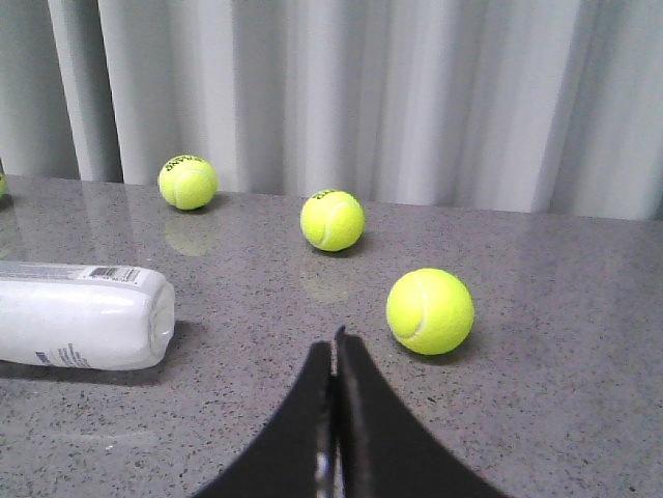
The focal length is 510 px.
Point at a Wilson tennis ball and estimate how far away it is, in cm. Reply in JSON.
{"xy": [333, 215], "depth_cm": 52.3}
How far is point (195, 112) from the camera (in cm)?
68.3
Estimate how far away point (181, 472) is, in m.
0.300
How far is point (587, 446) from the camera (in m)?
0.328
